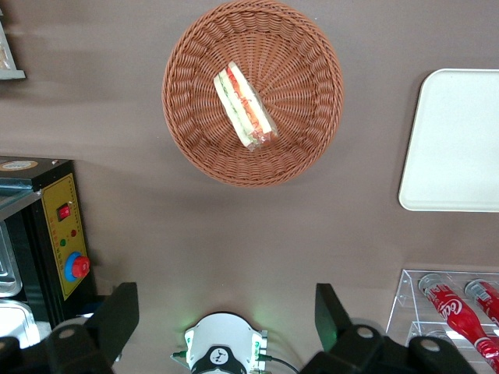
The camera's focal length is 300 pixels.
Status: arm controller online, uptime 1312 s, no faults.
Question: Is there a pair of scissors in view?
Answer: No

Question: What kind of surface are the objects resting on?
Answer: A plain grey-brown surface

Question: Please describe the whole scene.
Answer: A wrapped sandwich sits in a round woven basket on a plain grey-brown surface, with a white tray to the right. A black and yellow machine with a red button is on the left, and red bottles are in a clear container at the lower right. Black gripper fingers and a white device show along the bottom edge.

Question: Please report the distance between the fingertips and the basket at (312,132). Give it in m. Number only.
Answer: 0.415

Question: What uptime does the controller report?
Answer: 1312 s

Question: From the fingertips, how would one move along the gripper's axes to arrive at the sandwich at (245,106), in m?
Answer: 0.006 right; 0.129 up; 0.313 forward

